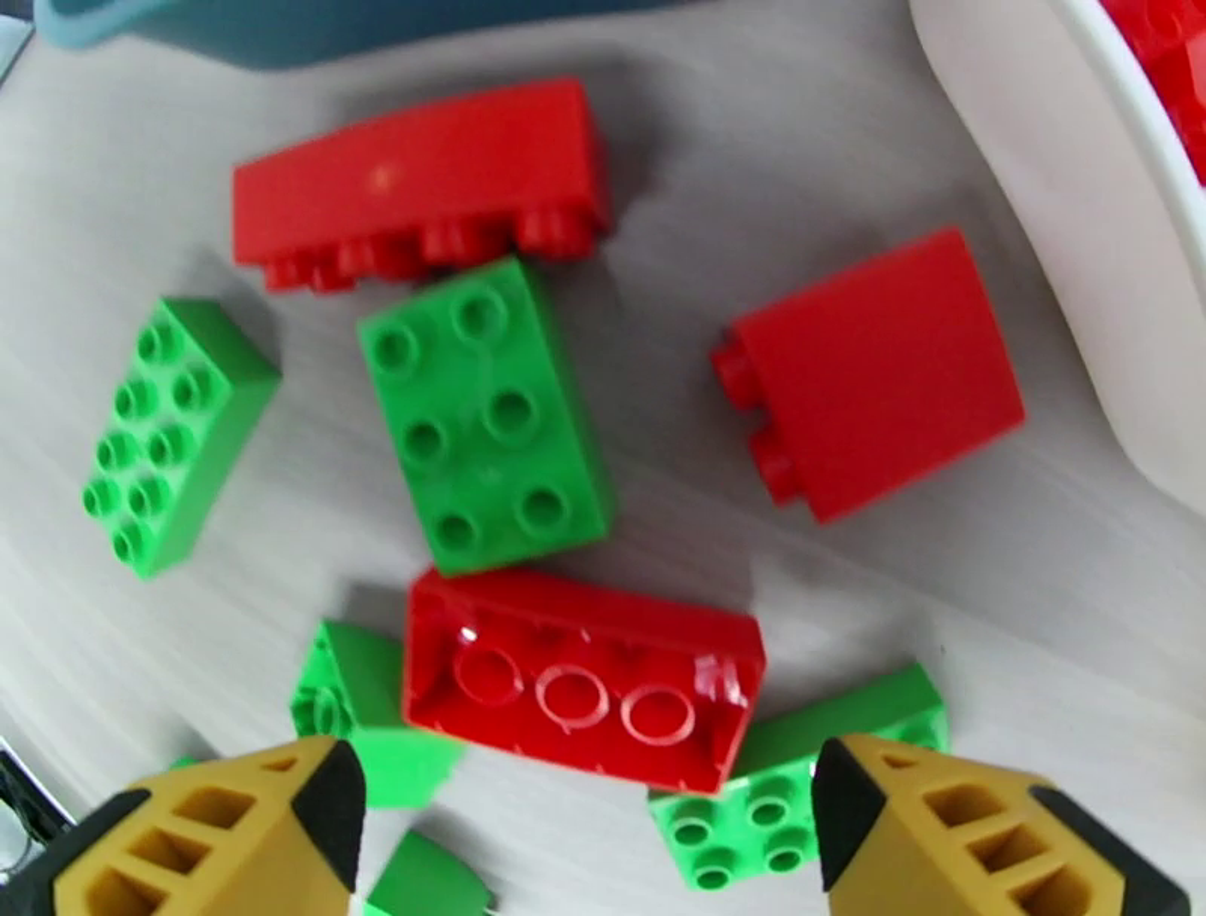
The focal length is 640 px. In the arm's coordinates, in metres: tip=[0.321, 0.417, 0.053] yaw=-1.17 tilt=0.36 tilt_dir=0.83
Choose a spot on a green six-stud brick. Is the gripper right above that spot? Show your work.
Green six-stud brick: pixel (751, 832)
Going straight down, the gripper lands at: (627, 722)
Error right in the picture ≈ 0.025 m
Error up in the picture ≈ -0.030 m
Picture right, in the arm's axes = (cos(yaw), sin(yaw)) = (cos(-1.17), sin(-1.17)) = (0.390, -0.921)
Picture up, in the arm's axes = (-sin(yaw), cos(yaw)) = (0.921, 0.390)
Move = error right × picture right + error up × picture up = 0.025 × (0.390, -0.921) + (-0.030) × (0.921, 0.390) = (-0.018, -0.035) m
New position = tip + move = (0.321, 0.417) + (-0.018, -0.035) = (0.303, 0.382) m
Distance to move = √((-0.018)² + (-0.035)²) = 0.039 m
Lined up (within 0.02 m)? 0.039 ≥ 0.02, so no
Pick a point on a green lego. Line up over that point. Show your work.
Green lego: pixel (483, 412)
Going straight down, the gripper lands at: (627, 722)
Error right in the picture ≈ -0.022 m
Error up in the picture ≈ 0.055 m
Picture right, in the arm's axes = (cos(yaw), sin(yaw)) = (cos(-1.17), sin(-1.17)) = (0.390, -0.921)
Picture up, in the arm's axes = (-sin(yaw), cos(yaw)) = (0.921, 0.390)
Move = error right × picture right + error up × picture up = -0.022 × (0.390, -0.921) + 0.055 × (0.921, 0.390) = (0.042, 0.042) m
New position = tip + move = (0.321, 0.417) + (0.042, 0.042) = (0.363, 0.459) m
Distance to move = √(0.042² + 0.042²) = 0.059 m
Lined up to begin with (within 0.02 m)? 0.059 ≥ 0.02, so no
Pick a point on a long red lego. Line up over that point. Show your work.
Long red lego: pixel (537, 666)
Going straight down, the gripper lands at: (627, 722)
Error right in the picture ≈ -0.016 m
Error up in the picture ≈ 0.011 m
Picture right, in the arm's axes = (cos(yaw), sin(yaw)) = (cos(-1.17), sin(-1.17)) = (0.390, -0.921)
Picture up, in the arm's axes = (-sin(yaw), cos(yaw)) = (0.921, 0.390)
Move = error right × picture right + error up × picture up = -0.016 × (0.390, -0.921) + 0.011 × (0.921, 0.390) = (0.004, 0.019) m
New position = tip + move = (0.321, 0.417) + (0.004, 0.019) = (0.325, 0.436) m
Distance to move = √(0.004² + 0.019²) = 0.019 m
Lined up to begin with (within 0.02 m)? 0.019 < 0.02, so yes
